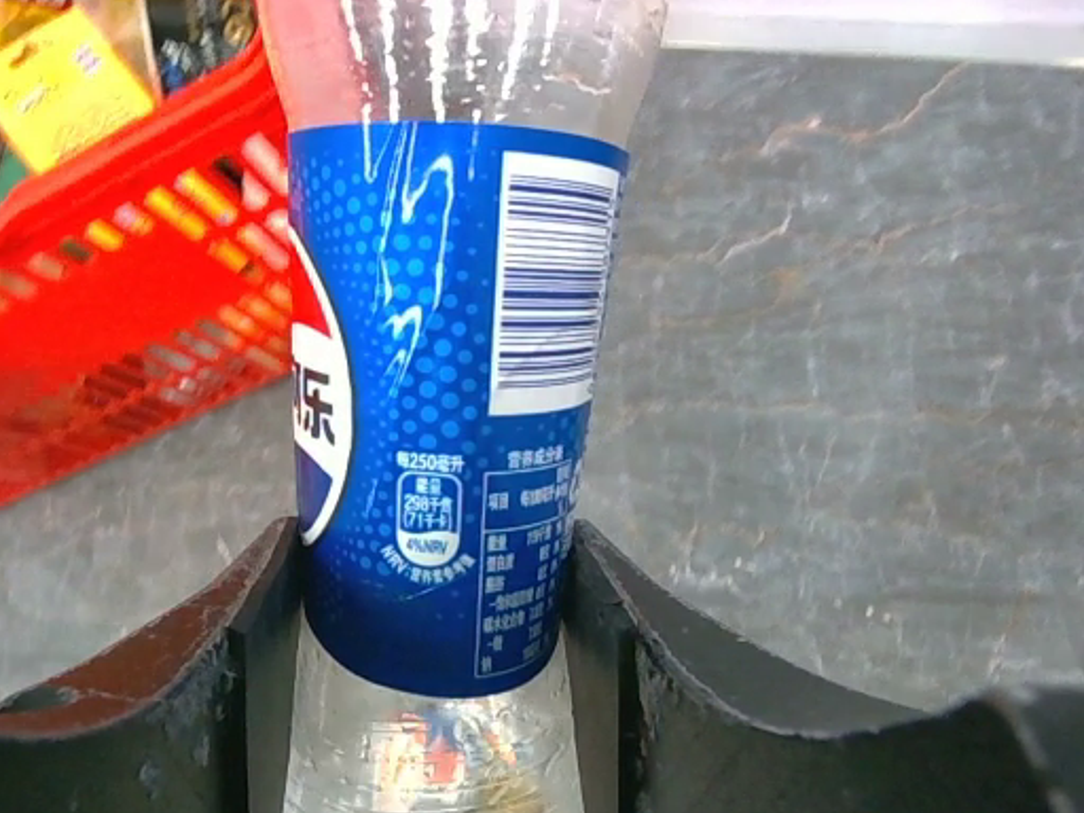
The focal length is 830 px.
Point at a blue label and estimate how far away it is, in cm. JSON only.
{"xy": [456, 242], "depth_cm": 10.3}
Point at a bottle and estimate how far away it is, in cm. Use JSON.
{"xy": [464, 68], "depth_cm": 9.8}
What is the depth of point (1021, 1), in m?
0.416
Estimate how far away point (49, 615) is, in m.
0.552
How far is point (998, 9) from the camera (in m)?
0.423
